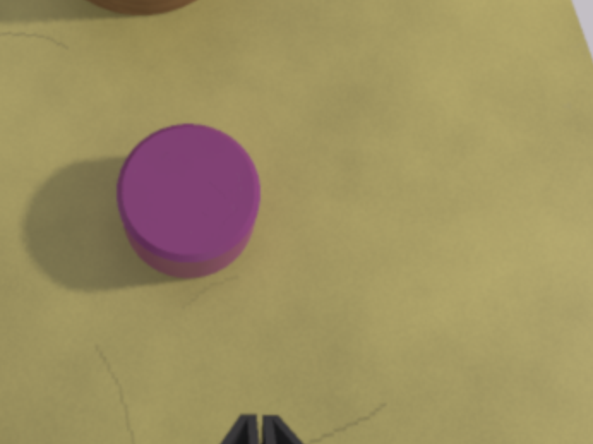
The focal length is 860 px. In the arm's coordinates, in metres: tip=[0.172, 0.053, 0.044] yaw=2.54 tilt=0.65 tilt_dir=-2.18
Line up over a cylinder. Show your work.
Cylinder: at (189, 199)
Where the gripper would land if lowered straight down: (240, 441)
Offset right in the picture ≈ -0.014 m
Offset up in the picture ≈ 0.052 m
Picture right, in the arm's axes = (cos(yaw), sin(yaw)) = (cos(2.54), sin(2.54)) = (-0.824, 0.566)
Picture up, in the arm's axes = (-sin(yaw), cos(yaw)) = (-0.566, -0.824)
Move = offset right × picture right + offset up × picture up = -0.014 × (-0.824, 0.566) + 0.052 × (-0.566, -0.824) = (-0.018, -0.051) m
Goal = tip + move = (0.172, 0.053) + (-0.018, -0.051) = (0.154, 0.002) m
Distance to move = √((-0.018)² + (-0.051)²) = 0.054 m
Lined up already (within 0.02 m)? 0.054 ≥ 0.02, so no
